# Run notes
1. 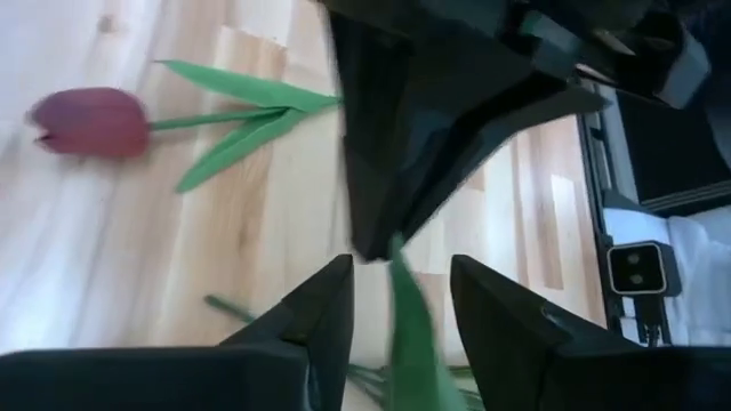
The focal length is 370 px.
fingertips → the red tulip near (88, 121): 0.160 m
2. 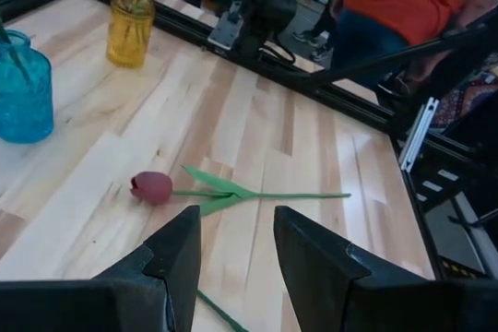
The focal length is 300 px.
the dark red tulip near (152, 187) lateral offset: 0.073 m left
